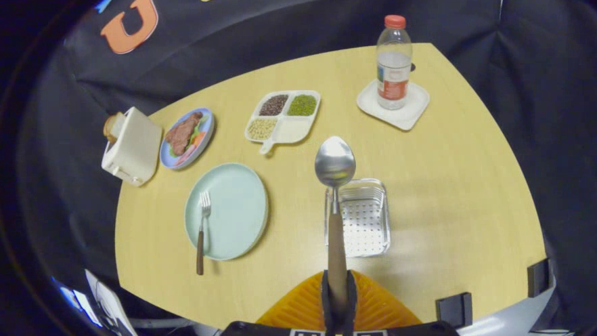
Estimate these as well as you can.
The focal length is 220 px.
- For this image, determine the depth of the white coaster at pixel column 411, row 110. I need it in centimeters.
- 38.5 centimeters.
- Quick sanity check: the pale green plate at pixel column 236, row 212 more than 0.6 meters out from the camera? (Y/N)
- N.
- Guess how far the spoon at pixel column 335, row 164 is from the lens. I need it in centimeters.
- 19.9 centimeters.
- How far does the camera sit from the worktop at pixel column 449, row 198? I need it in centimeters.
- 28.6 centimeters.
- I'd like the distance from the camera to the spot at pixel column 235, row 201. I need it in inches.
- 16.3 inches.
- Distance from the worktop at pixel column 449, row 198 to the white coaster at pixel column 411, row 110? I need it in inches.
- 8.6 inches.
